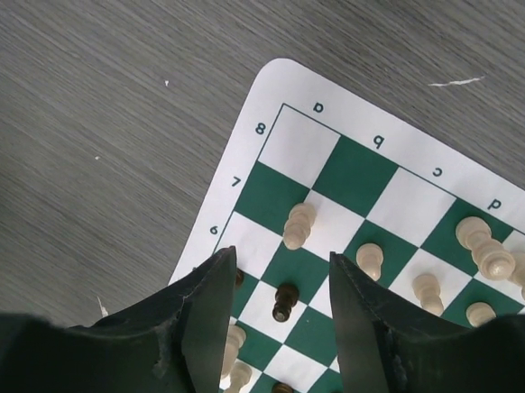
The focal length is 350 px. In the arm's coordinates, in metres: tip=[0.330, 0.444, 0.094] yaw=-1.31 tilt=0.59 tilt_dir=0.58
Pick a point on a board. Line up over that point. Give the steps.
Board: at (382, 184)
Spot straight below the gripper: (298, 225)
Offset right in the picture ≈ 0.043 m
Offset up in the picture ≈ 0.018 m
Picture right, in the arm's axes = (cos(yaw), sin(yaw)) = (cos(-1.31), sin(-1.31)) = (0.258, -0.966)
Picture up, in the arm's axes = (-sin(yaw), cos(yaw)) = (0.966, 0.258)
Move = offset right × picture right + offset up × picture up = 0.043 × (0.258, -0.966) + 0.018 × (0.966, 0.258) = (0.028, -0.037) m
Target = tip + move = (0.330, 0.444) + (0.028, -0.037) = (0.358, 0.407) m
Distance to move = √(0.028² + (-0.037)²) = 0.046 m
Lined up to begin with (within 0.02 m)? 0.046 ≥ 0.02, so no
